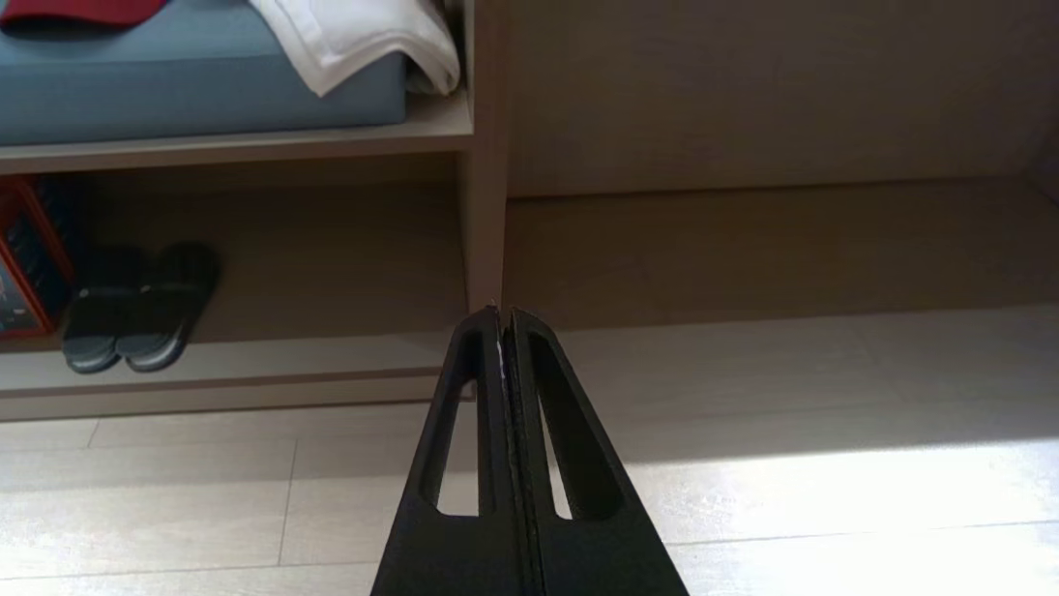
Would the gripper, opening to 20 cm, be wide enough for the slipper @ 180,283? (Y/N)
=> Y
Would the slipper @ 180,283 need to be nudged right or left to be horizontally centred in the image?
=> right
